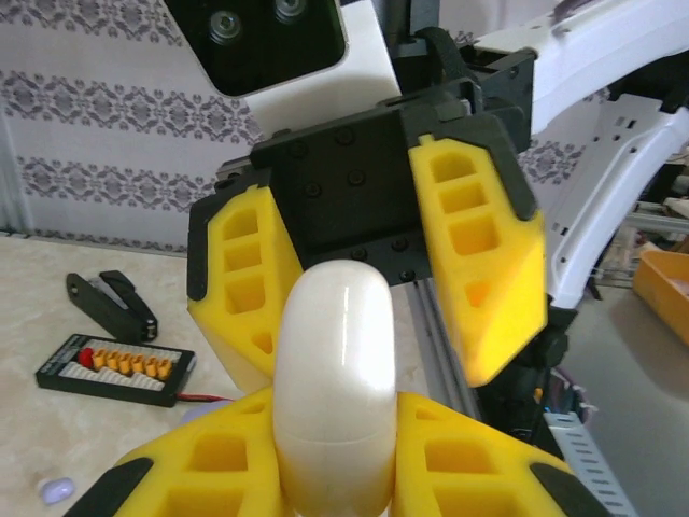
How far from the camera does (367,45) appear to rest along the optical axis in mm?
135

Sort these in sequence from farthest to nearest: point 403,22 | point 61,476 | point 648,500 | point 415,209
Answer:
point 648,500
point 61,476
point 403,22
point 415,209

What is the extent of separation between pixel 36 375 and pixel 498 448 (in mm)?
492

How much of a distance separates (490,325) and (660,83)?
1.258ft

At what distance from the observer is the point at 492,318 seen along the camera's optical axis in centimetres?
8.6

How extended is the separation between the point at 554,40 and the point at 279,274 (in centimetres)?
24.2

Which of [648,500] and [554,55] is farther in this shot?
[648,500]

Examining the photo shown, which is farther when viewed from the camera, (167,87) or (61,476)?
(167,87)

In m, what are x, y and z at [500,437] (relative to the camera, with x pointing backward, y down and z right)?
(-0.068, 0.029, 0.026)

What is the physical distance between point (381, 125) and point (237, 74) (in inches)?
1.83

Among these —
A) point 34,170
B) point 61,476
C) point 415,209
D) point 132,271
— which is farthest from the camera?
point 34,170

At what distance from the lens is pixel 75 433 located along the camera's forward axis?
0.389m

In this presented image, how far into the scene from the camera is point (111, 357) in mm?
445

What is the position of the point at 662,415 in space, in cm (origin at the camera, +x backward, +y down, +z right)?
(-50.1, 18.3, 39.0)

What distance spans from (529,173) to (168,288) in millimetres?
599

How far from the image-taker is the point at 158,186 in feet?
2.364

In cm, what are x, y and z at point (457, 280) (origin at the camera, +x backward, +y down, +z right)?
(-9.2, 0.4, 2.6)

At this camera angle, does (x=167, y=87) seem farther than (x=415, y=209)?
Yes

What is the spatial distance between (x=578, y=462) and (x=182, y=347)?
45.0 cm

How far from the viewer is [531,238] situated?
9.4cm

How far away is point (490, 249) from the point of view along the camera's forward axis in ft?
0.341

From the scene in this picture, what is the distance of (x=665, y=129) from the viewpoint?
0.342 metres

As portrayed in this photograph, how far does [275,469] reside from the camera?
61 millimetres
